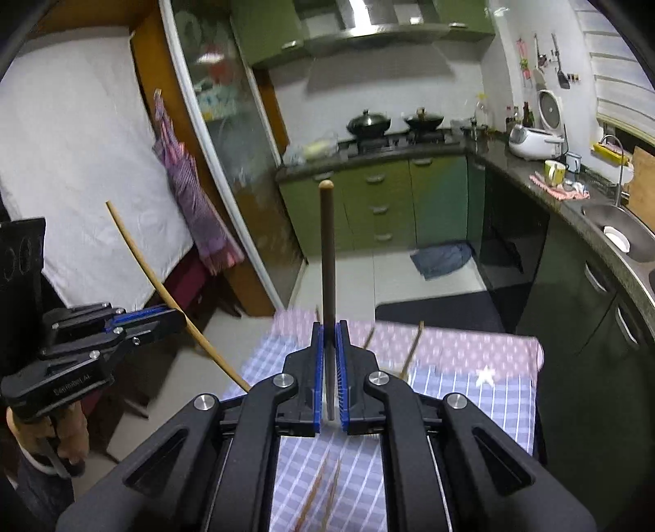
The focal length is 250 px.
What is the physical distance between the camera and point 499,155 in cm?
103.0

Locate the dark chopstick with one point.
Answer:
[328, 254]

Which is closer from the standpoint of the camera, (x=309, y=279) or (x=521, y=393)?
(x=521, y=393)

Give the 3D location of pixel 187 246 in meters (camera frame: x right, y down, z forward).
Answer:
(-0.740, -0.125, 1.213)

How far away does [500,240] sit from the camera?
3.598ft

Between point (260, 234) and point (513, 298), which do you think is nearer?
point (513, 298)

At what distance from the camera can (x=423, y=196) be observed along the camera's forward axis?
1.55 metres

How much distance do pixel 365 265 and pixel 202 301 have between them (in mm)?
1205

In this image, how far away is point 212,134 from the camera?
100.6 cm

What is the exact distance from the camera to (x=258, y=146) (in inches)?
57.79

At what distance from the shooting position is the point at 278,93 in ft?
5.48

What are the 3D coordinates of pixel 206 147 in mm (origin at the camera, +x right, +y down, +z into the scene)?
(-525, -545, 938)

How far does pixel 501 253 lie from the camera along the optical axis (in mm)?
1108

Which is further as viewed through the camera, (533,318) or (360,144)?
(360,144)

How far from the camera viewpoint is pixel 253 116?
4.613ft

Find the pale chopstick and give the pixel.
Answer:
(164,291)

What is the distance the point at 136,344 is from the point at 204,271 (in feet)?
4.88

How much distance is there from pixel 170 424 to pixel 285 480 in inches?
15.47

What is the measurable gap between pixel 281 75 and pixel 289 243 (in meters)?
1.40
